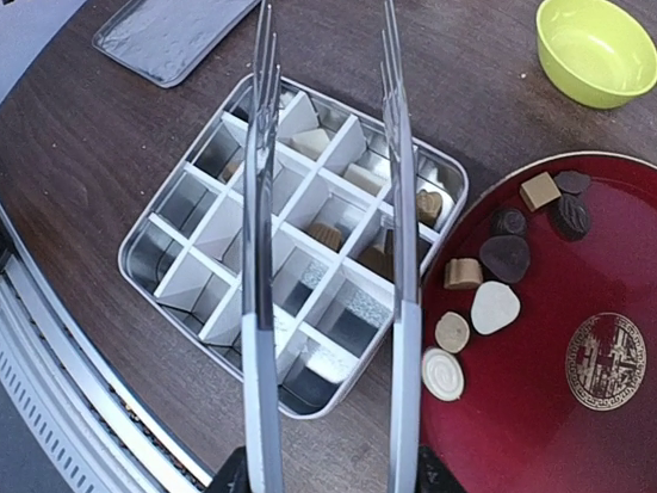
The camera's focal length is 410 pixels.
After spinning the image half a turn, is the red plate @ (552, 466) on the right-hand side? no
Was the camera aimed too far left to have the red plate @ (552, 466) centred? yes
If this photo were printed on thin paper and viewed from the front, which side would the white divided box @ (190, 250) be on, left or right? left
